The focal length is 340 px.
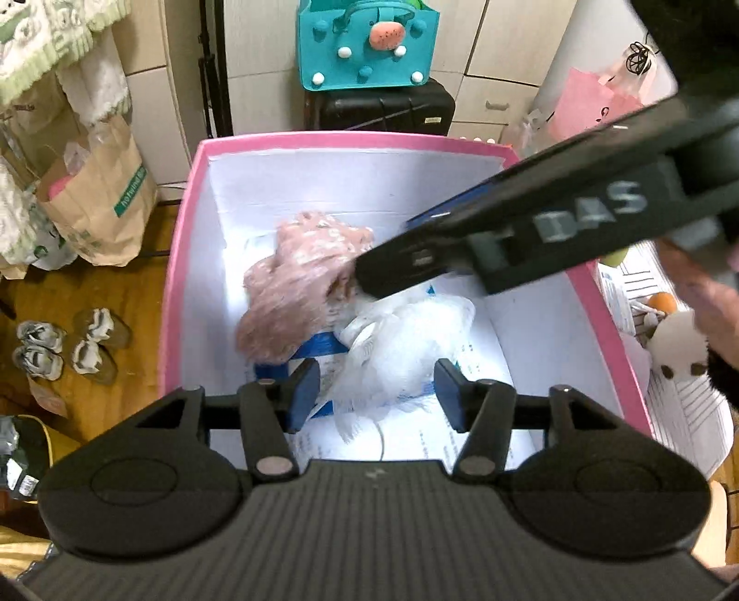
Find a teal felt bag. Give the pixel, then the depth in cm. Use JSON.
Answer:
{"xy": [364, 44], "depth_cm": 58.7}

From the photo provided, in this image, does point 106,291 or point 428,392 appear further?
point 106,291

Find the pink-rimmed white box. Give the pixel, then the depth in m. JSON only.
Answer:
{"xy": [180, 277], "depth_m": 0.130}

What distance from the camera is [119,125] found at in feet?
2.17

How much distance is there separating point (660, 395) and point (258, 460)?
38.2 centimetres

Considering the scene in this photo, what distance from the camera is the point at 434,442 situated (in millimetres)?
206

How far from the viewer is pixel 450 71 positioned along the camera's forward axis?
889 mm

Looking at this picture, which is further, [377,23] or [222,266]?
[377,23]

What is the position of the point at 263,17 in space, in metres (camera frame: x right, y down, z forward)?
(-0.258, -0.629, 0.600)

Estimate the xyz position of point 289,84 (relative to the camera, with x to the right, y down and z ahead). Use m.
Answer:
(-0.222, -0.533, 0.789)

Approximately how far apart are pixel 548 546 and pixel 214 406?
0.09m

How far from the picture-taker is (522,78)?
952 mm

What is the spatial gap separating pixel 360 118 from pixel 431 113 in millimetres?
180

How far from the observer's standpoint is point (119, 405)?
2.396 ft

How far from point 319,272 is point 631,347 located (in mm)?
269

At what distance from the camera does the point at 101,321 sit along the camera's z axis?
2.570ft

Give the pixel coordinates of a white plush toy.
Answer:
(674,342)

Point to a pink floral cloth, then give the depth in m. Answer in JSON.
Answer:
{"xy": [295, 291], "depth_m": 0.165}

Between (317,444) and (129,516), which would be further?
(317,444)

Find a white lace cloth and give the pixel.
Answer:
[402, 347]

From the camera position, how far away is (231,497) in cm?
4.8

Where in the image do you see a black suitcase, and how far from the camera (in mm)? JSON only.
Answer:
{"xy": [379, 108], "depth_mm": 701}

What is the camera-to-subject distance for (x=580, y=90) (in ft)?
2.50
